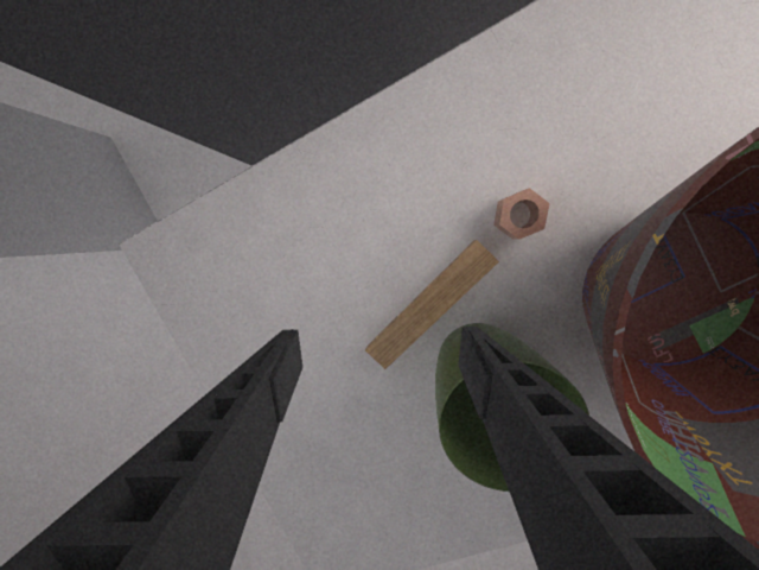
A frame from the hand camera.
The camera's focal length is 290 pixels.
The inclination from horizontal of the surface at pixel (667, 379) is 67°.
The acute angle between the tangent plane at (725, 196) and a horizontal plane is 67°.
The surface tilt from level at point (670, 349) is 0°.
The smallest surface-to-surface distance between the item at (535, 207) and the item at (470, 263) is 2.2 cm.
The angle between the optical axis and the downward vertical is 12°.
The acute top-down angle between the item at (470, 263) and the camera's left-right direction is 47°.
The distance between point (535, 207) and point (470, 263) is 7.3 cm.
